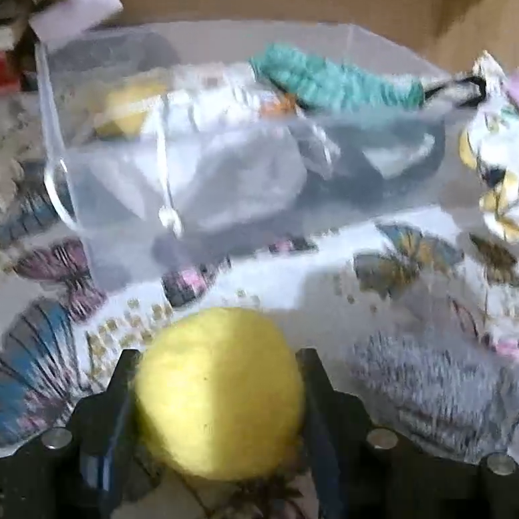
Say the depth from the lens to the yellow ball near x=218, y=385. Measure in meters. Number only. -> 0.091
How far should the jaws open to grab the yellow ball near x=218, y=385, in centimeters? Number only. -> 4.2
